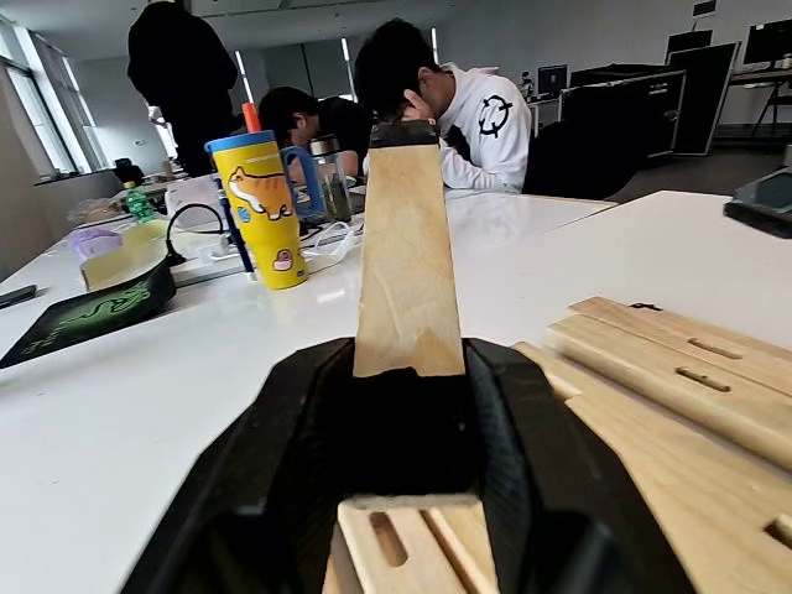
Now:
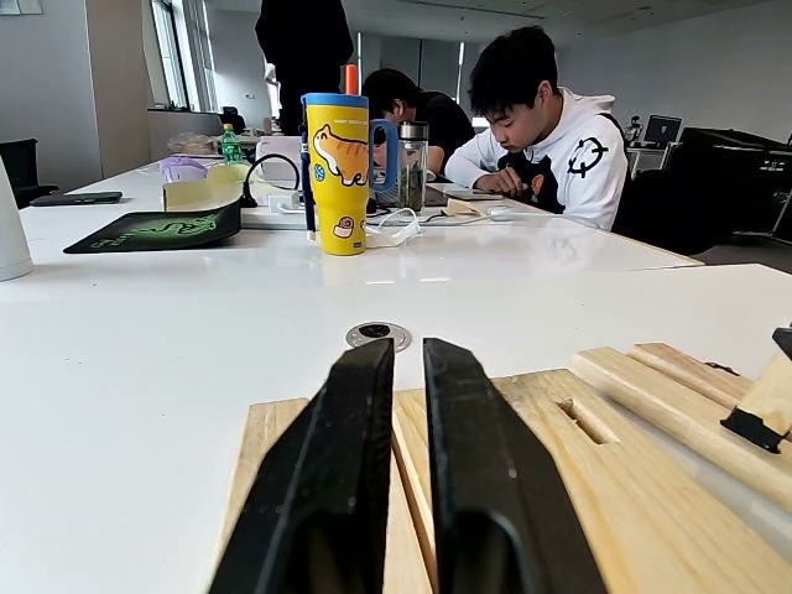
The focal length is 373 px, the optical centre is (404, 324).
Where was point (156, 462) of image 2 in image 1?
hidden
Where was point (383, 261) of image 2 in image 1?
[329, 282]
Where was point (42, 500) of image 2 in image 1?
out of view
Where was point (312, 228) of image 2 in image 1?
[250, 269]
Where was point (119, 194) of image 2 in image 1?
[33, 288]
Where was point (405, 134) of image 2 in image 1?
[316, 151]
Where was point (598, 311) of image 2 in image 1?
[537, 275]
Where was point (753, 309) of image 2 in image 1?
[667, 235]
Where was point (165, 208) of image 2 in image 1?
[88, 289]
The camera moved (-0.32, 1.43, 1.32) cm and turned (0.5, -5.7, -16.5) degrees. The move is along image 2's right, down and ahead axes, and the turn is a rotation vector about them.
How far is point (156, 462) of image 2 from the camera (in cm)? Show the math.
Same point in image 1: hidden, so can't triangulate
Estimated depth: about 20.6 cm
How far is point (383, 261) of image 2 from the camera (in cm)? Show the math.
Same point in image 1: (329, 282)
Lens distortion: small
Corrected for the turn = (329, 282) rotated by (-0.5, 5.7, 16.5) degrees = (381, 272)
Shift in y = 272 - 261 = 11 px
Pixels from centre = 272 - 324 = -52 px
Depth = (focal length * move down - pixels from centre * move ahead) / shift = (373 * 1.43 - (-52) * 1.32) / 11 = (533.39 - (-68.64)) / 11 = 602.03 / 11 = 54.7 cm
